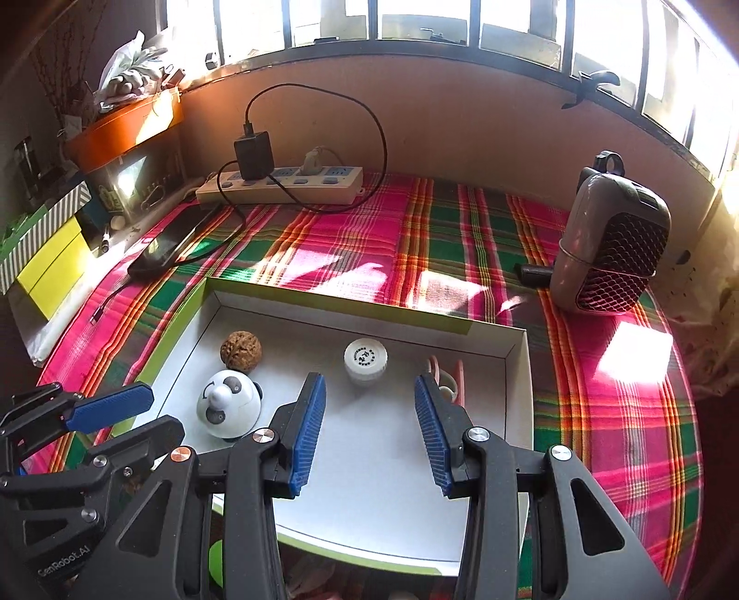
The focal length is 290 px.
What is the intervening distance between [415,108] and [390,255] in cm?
24.8

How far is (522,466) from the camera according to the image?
0.065 metres

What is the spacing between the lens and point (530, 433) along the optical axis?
12.3 cm

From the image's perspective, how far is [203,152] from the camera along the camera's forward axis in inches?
17.15

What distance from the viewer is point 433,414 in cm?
9.0

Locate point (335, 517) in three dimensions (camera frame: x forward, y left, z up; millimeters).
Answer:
(127, 18, -115)

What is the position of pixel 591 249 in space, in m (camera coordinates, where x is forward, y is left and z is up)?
(0.164, -0.172, 0.046)

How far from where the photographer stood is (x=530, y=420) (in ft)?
0.418

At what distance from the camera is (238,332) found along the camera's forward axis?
18.4 cm

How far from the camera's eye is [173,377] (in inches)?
6.91

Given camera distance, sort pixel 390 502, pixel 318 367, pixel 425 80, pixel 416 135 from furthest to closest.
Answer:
pixel 416 135, pixel 425 80, pixel 318 367, pixel 390 502

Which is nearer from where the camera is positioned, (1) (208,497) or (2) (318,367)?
(1) (208,497)

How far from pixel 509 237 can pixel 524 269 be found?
6.8 cm

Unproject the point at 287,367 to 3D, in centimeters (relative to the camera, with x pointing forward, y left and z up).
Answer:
(19.0, 5.6, -4.0)

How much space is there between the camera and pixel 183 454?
6.3 cm

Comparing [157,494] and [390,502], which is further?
[390,502]

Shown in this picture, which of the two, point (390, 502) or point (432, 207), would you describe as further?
point (432, 207)

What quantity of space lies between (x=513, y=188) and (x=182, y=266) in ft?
1.553

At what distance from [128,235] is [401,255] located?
459 millimetres

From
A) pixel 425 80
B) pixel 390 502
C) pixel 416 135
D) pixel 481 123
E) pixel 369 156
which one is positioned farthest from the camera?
pixel 369 156

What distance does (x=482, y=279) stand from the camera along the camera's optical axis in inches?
9.82

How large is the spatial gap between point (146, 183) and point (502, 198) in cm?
61.4

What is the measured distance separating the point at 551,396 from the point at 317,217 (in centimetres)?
30.4
